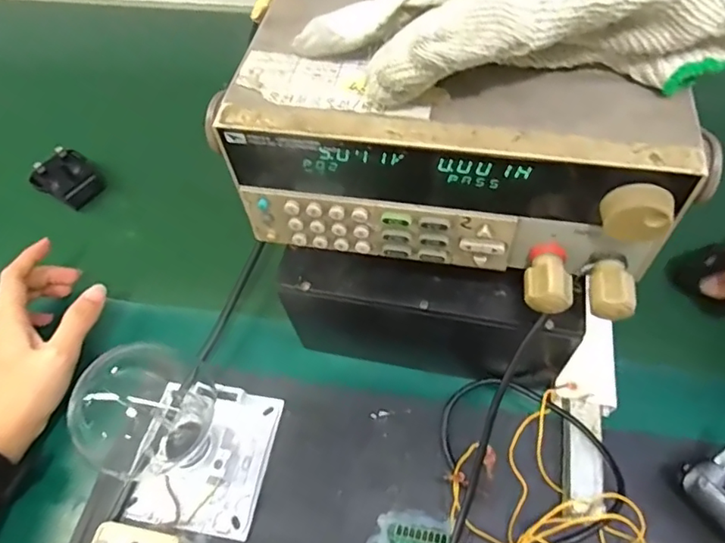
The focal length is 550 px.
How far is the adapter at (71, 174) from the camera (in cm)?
49.7
